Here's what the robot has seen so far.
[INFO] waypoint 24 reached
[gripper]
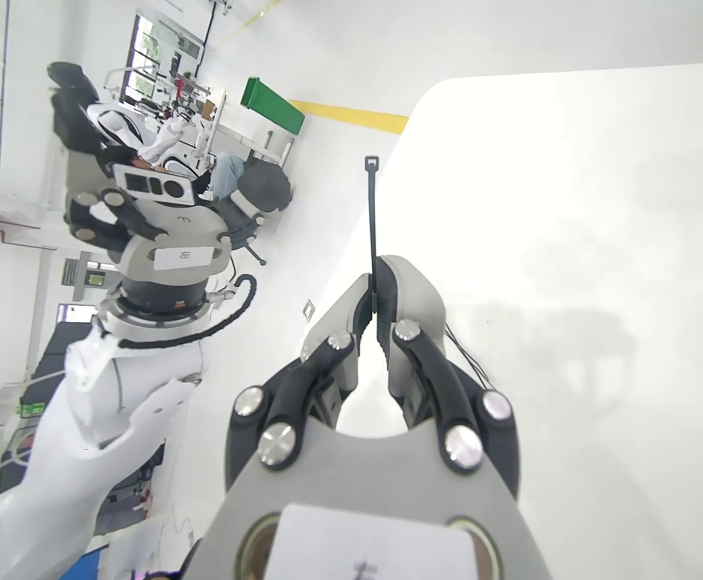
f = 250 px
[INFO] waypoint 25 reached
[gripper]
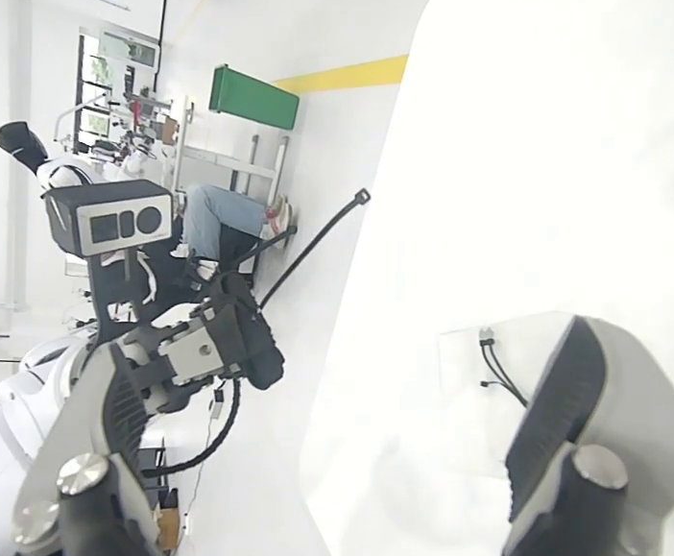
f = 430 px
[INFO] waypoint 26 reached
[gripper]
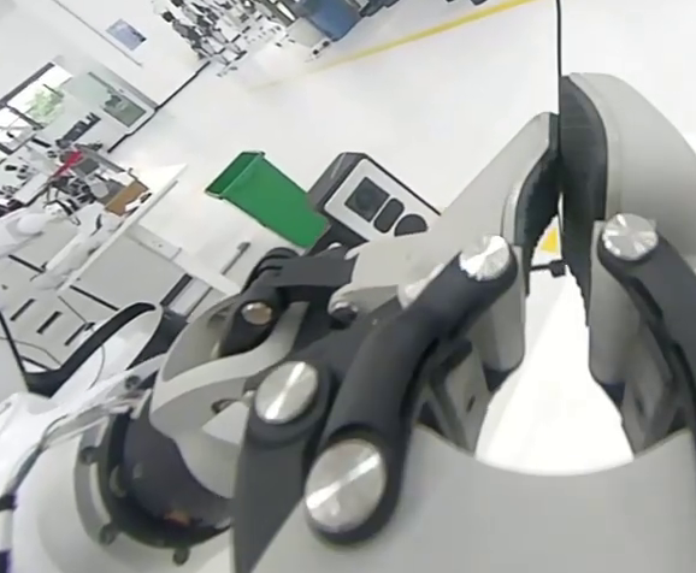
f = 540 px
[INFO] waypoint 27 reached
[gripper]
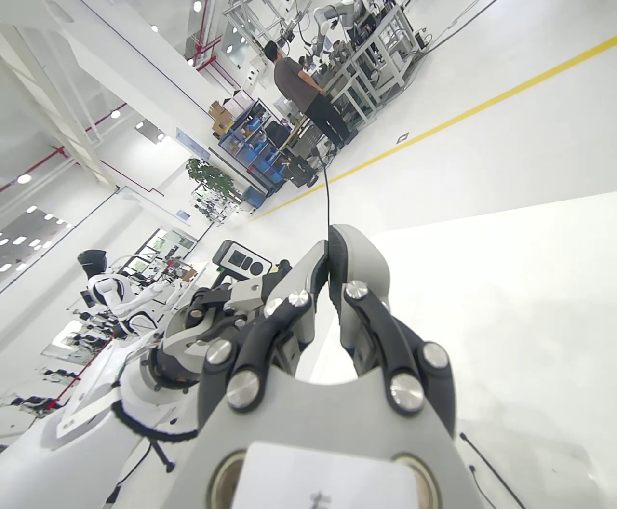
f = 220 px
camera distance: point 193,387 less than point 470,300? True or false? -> true
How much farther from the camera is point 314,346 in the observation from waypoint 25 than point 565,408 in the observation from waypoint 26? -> 170.7 cm
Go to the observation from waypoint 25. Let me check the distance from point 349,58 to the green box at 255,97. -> ~65.8 cm
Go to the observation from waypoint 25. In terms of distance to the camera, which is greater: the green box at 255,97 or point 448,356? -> the green box at 255,97
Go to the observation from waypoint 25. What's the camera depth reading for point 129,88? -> ~607.1 cm
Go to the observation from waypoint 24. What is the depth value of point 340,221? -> ~168.7 cm
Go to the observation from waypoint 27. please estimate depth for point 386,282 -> ~9.5 cm
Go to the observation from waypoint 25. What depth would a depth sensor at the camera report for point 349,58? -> ~217.8 cm
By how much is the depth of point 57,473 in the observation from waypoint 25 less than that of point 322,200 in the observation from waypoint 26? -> 19.4 cm
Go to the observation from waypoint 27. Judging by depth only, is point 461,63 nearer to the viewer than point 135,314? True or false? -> false
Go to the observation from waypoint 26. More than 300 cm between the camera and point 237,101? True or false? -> true
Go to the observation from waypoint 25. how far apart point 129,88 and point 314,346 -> ~562.5 cm
